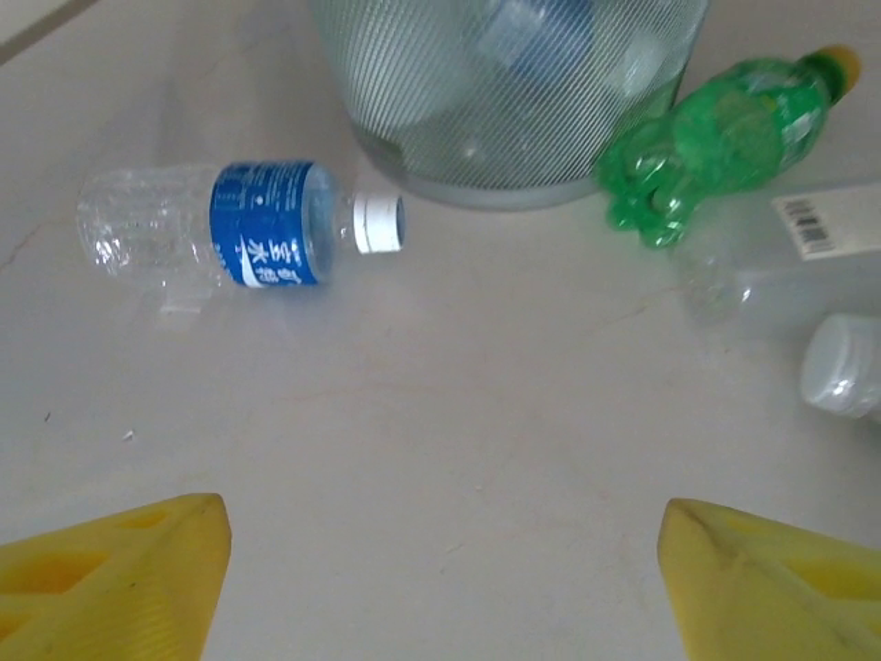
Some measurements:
What are the components, in centimeters, of the vector that starts at the fingertips and ends at the barcode? Use camera axes x right, y down, z forward. -> (15.0, -7.9, 12.6)
What is the position of the green bottle relative to the gripper's fingertip point, as x, y, z in centimeters with camera axes x right, y down, z forward? -> (15.1, -13.5, 16.1)
Where does the blue label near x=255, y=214 lie, in centimeters, relative to the point between the gripper's closed fingertips? Use camera axes x right, y down, z forward. -> (-8.7, -8.8, 15.8)
